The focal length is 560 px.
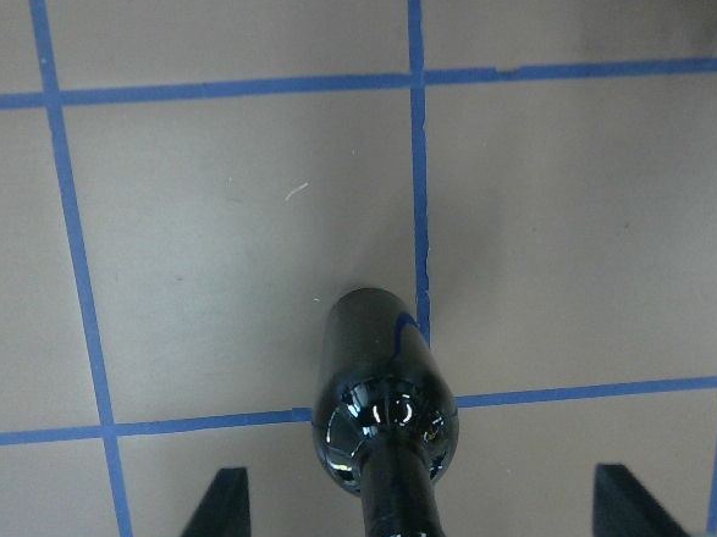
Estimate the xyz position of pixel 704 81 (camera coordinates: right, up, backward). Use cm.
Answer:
(24.3, 13.2, -39.0)

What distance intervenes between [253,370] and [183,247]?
0.341ft

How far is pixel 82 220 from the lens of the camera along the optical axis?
1.295 ft

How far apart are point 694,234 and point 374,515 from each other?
1.111 ft

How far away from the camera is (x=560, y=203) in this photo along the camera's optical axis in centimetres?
40.5

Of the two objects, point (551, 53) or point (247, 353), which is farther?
point (247, 353)

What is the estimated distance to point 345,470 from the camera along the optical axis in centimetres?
26.2

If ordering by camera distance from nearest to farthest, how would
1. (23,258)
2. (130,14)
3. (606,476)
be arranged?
(606,476) → (130,14) → (23,258)

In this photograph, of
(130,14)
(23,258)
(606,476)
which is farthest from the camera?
(23,258)

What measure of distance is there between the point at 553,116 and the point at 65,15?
0.329 m

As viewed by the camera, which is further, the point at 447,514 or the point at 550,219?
the point at 447,514

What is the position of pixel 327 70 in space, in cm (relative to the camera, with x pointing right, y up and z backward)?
(-2.0, 13.2, -37.9)

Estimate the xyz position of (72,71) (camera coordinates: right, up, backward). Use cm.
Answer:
(-18.6, 12.8, -37.3)

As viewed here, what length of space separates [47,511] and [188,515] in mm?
108

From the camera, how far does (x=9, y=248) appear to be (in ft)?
1.303

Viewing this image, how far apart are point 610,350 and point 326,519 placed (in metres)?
0.261

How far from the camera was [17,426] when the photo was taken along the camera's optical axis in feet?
1.398

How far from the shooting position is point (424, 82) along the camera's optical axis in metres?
0.383

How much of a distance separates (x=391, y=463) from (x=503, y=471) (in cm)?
25.4

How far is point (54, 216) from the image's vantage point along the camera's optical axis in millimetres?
393

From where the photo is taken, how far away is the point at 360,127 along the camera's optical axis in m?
0.388

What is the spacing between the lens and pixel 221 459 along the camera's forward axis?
43.8 centimetres

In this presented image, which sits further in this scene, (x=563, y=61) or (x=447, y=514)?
(x=447, y=514)
